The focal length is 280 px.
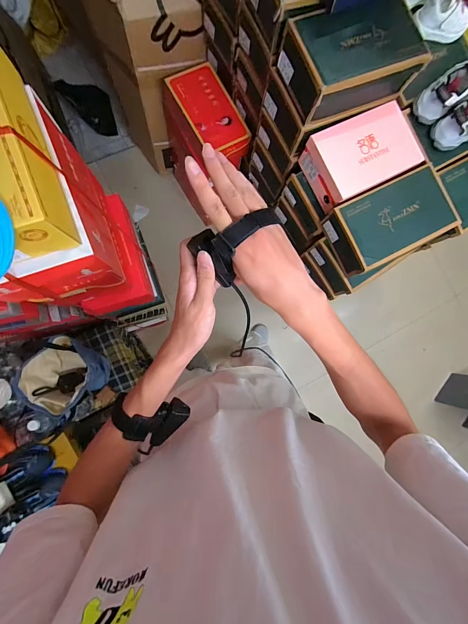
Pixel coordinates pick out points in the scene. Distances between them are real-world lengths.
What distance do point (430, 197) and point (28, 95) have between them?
0.93 meters

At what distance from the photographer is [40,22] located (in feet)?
4.88

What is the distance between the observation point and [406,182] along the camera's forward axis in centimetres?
77.5

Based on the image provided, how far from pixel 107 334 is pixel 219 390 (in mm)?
836

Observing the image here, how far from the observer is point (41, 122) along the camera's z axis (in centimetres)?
50.4

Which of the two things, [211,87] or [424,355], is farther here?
[424,355]

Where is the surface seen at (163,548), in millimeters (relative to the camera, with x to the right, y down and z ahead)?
(-60, 201, 234)

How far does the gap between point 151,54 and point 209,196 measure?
1115 mm

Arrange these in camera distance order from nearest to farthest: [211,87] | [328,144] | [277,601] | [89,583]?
[277,601]
[89,583]
[328,144]
[211,87]

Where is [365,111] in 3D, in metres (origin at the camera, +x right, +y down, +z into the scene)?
(0.365, -0.553, 0.796)

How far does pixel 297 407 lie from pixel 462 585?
1.175 ft

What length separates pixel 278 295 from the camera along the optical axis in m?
0.32

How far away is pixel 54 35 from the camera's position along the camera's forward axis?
152.6 cm

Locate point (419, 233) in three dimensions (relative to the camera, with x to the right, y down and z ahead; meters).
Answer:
(0.512, -0.215, 0.771)

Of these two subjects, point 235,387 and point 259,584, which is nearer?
point 259,584

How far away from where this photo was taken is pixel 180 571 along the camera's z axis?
0.21m

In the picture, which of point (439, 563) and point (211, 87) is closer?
point (439, 563)

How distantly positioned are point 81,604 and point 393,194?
95.5 centimetres

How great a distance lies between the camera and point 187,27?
100.9 centimetres

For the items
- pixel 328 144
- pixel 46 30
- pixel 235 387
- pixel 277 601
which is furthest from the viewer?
pixel 46 30

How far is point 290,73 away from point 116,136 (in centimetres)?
125.8

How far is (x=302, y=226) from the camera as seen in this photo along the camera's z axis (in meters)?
0.95

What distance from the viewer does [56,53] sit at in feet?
5.17
